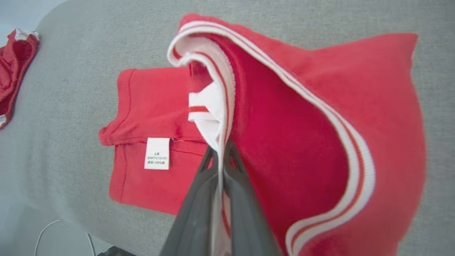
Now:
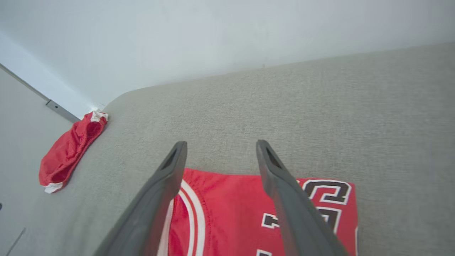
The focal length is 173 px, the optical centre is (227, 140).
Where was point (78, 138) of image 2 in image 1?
[8, 65]
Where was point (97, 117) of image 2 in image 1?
[22, 34]
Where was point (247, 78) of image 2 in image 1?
out of view
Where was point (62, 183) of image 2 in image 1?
[4, 116]
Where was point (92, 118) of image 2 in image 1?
[17, 37]
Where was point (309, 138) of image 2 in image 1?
[268, 14]
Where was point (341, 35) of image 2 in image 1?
out of view
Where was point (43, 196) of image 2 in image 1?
out of view
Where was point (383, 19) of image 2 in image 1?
out of view
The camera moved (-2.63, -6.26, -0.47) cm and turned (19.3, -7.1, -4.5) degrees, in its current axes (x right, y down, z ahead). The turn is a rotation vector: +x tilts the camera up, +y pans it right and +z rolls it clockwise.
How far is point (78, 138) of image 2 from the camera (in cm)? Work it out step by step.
Match in image 1: (8, 65)
Lens distortion: too large to triangulate
Depth by eye ≈ 45.4 cm
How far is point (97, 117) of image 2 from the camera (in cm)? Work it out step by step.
Match in image 1: (22, 34)
Lens distortion: too large to triangulate
Depth by eye ≈ 46.3 cm
